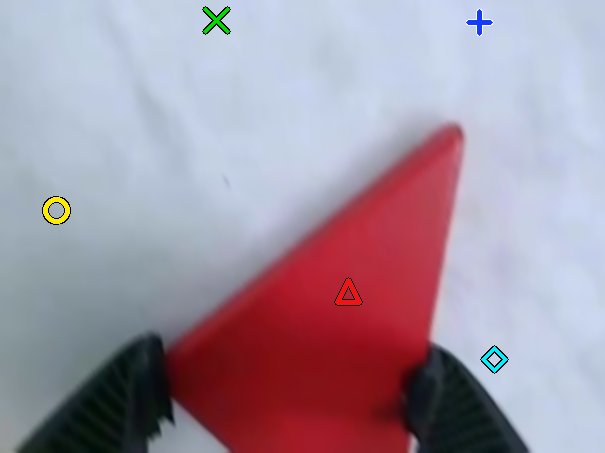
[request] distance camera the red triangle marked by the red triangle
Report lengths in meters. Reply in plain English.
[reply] The distance between the lens and the red triangle marked by the red triangle is 0.110 m.
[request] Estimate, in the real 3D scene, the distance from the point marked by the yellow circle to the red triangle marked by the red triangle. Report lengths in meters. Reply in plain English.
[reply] The straight-line distance between the point marked by the yellow circle and the red triangle marked by the red triangle is 0.054 m.
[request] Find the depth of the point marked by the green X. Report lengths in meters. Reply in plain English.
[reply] The point marked by the green X is at a depth of 0.102 m.
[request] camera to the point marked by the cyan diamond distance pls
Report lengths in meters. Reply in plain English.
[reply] Seen from the camera, the point marked by the cyan diamond lies at a depth of 0.120 m.
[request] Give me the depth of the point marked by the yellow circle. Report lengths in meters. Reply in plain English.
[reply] From the viewpoint of this photo, the point marked by the yellow circle is 0.113 m away.
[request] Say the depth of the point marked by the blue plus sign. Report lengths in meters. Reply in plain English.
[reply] The distance from the camera to the point marked by the blue plus sign is 0.100 m.
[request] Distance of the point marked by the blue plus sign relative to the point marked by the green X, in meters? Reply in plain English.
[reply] Taking depth into account, the point marked by the green X and the point marked by the blue plus sign are 0.040 m apart.
